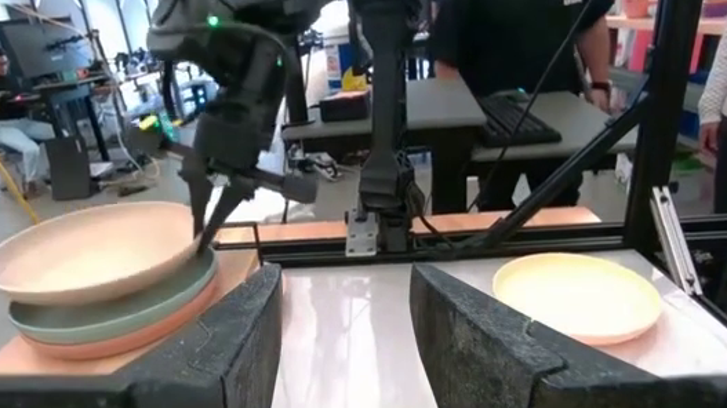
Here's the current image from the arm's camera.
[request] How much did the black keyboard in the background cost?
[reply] Can't tell from a photo.
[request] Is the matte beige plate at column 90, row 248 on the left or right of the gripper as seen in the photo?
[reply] left
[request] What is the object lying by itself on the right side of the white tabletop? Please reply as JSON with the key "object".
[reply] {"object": "plate"}
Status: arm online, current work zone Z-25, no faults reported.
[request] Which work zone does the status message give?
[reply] Z-25
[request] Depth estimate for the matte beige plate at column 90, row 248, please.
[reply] 0.474 m
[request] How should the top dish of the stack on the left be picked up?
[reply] Grip its rim gently and lift it level.
